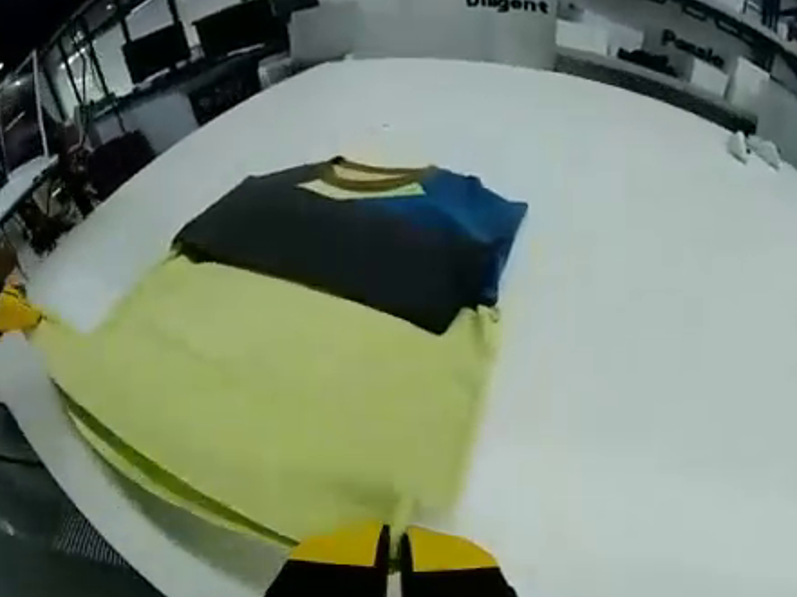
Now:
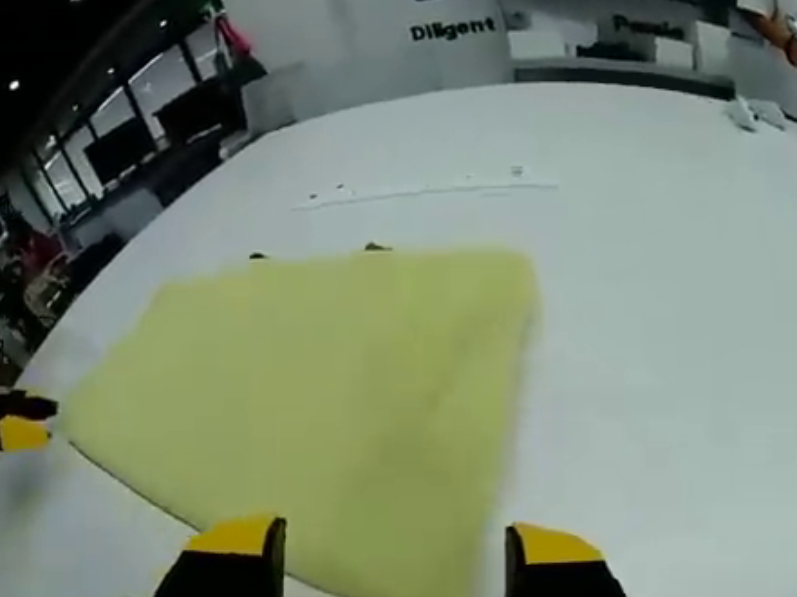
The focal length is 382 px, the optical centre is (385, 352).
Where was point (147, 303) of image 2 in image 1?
[237, 175]
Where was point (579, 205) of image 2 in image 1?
[578, 174]
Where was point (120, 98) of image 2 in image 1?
[159, 2]
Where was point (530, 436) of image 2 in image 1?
[529, 274]
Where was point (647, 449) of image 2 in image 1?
[593, 294]
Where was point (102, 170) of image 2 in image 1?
[135, 70]
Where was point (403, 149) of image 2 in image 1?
[457, 107]
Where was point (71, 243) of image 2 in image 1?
[91, 136]
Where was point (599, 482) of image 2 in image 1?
[564, 300]
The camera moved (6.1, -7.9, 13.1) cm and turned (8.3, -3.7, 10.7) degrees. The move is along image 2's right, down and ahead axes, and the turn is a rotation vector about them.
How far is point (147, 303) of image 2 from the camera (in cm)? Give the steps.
Same point in image 1: (237, 175)
Lens distortion: too large to triangulate
Depth ≈ 37.2 cm
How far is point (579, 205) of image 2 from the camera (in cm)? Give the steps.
Same point in image 1: (578, 174)
Lens distortion: too large to triangulate
Depth ≈ 26.6 cm
